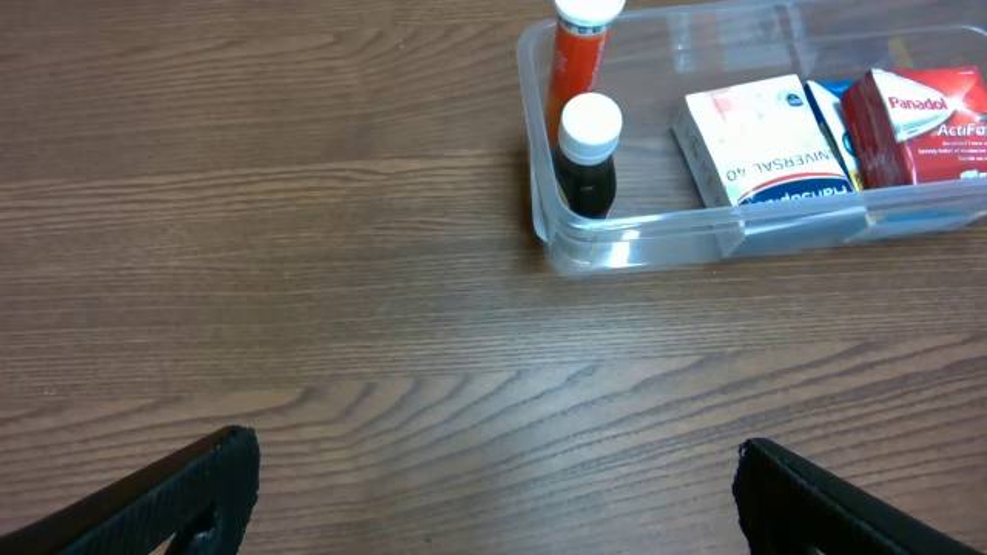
Which way and how far, horizontally and vertically, to line the fingers up with the container at (x=687, y=48)?
=> 0.118 meters right, 0.065 meters up
Which side of the fingers is the white cap at (x=591, y=124) on, and how far over?
=> 0.046 meters right
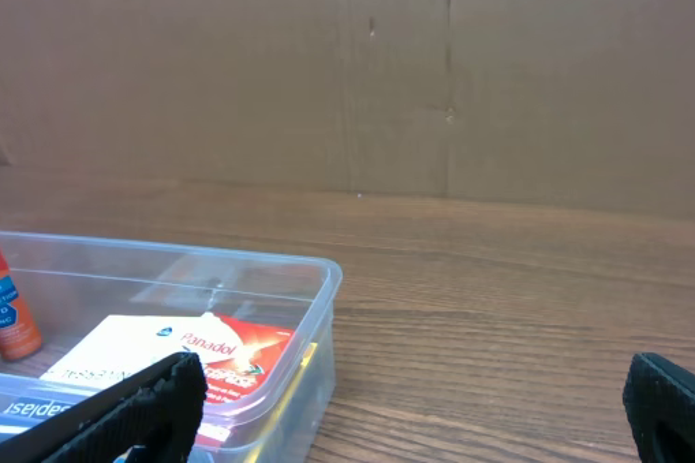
Which side of the fingers is the container at (x=86, y=277) on, and how far over?
=> 0.259 meters left
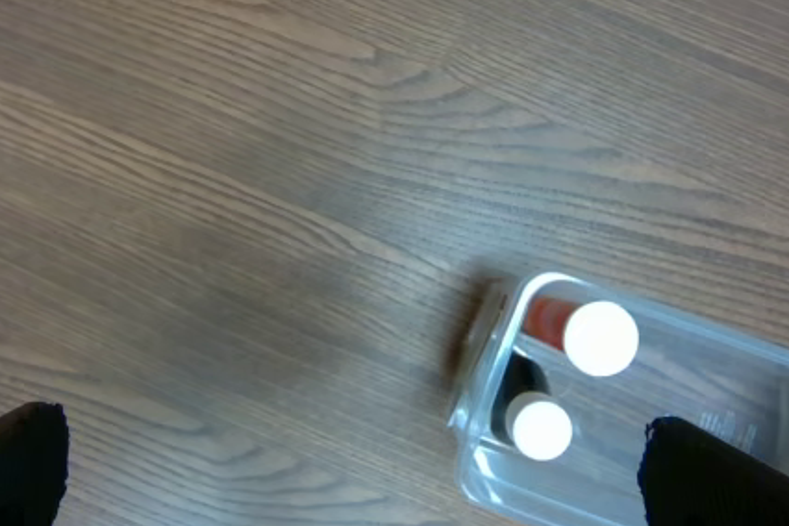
Which side of the fingers is the white cap at (x=599, y=328) on, and how far over?
=> 0.114 meters right
